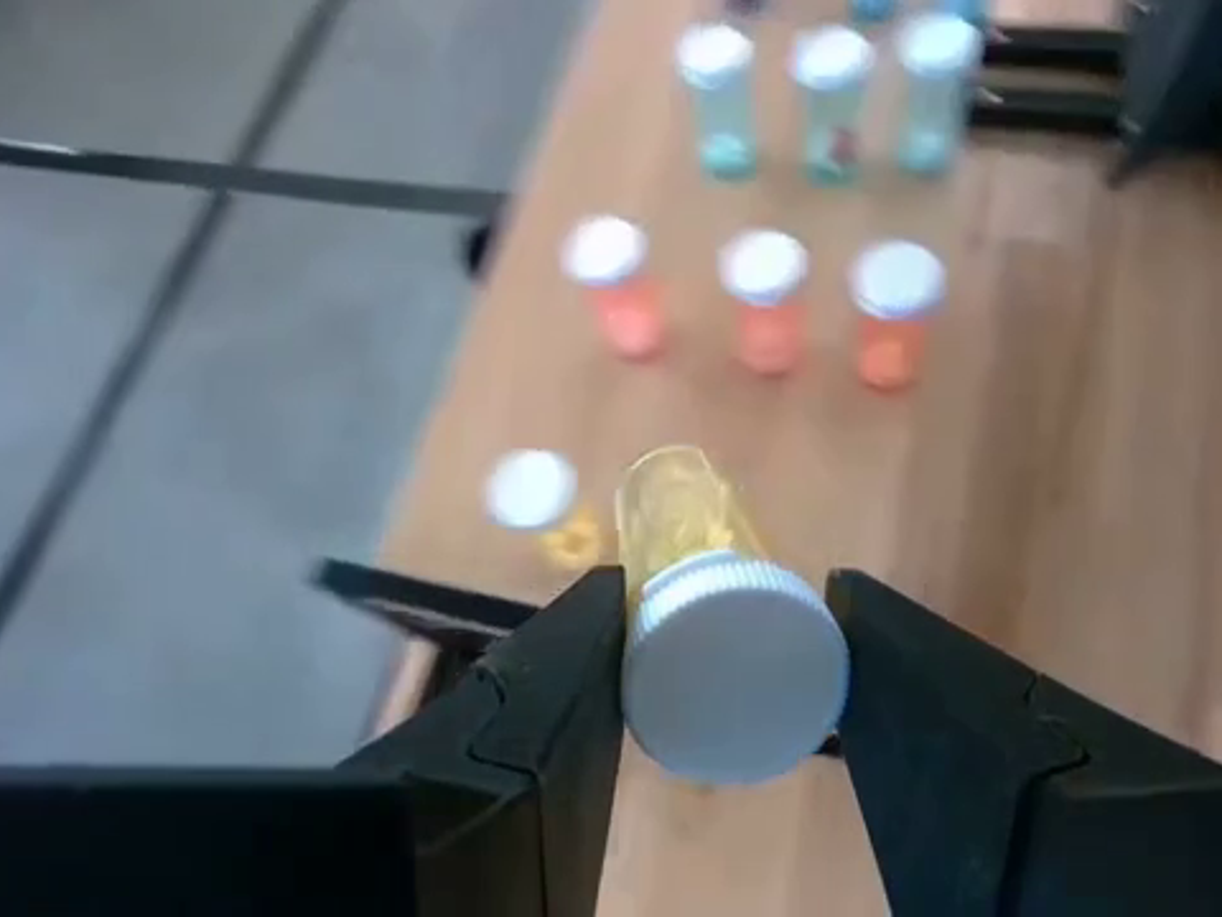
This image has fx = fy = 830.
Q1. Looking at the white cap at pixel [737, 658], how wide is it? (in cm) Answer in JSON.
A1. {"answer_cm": 2.4}

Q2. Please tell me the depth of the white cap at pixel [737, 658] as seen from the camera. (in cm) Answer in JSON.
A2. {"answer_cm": 8.8}

